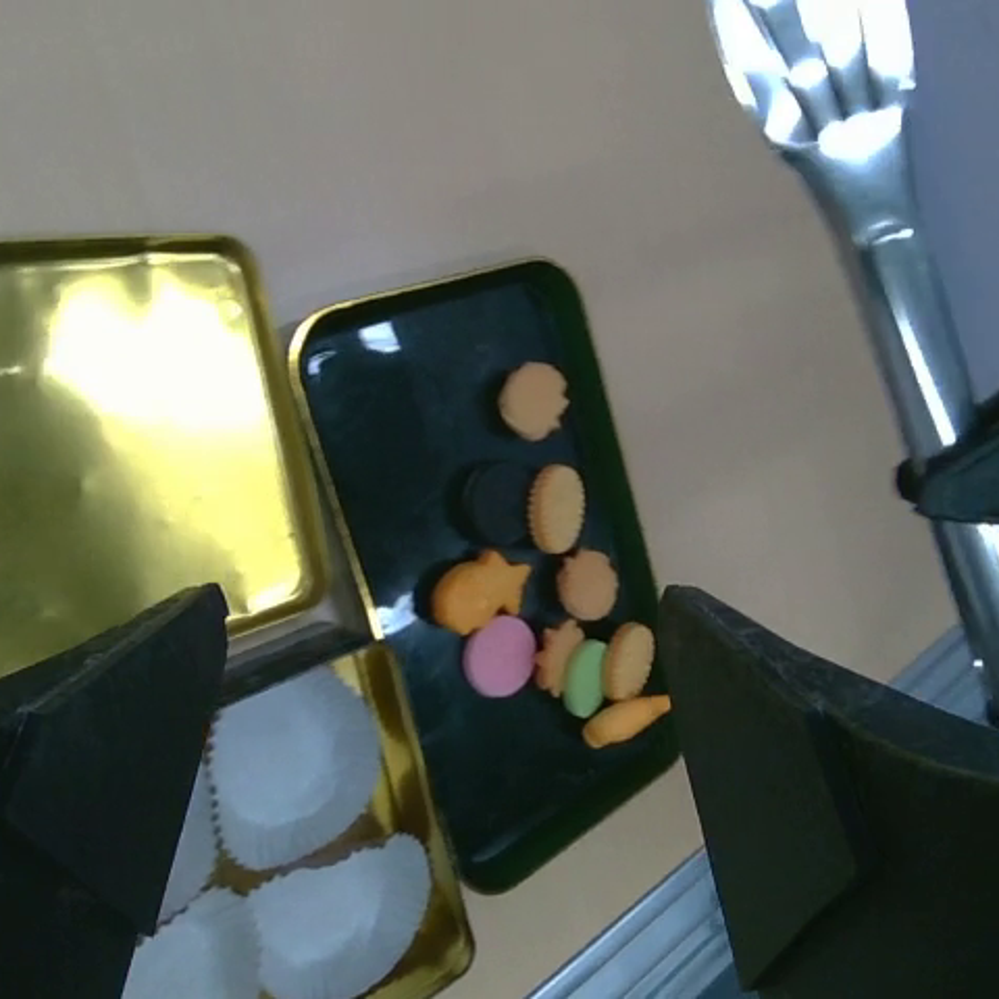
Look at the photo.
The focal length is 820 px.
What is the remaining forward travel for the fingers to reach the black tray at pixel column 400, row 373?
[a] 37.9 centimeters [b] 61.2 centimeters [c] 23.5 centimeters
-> [c]
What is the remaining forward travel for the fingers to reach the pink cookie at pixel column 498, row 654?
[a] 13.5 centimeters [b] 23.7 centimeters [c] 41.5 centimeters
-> [a]
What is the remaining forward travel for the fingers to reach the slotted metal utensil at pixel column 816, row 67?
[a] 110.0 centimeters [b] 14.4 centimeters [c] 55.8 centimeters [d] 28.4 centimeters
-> [b]
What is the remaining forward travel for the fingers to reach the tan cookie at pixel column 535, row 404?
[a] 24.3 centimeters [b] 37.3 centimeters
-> [a]
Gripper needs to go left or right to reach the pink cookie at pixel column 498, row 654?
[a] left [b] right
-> [b]
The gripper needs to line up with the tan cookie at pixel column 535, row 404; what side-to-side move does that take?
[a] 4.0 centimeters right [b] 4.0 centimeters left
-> [a]
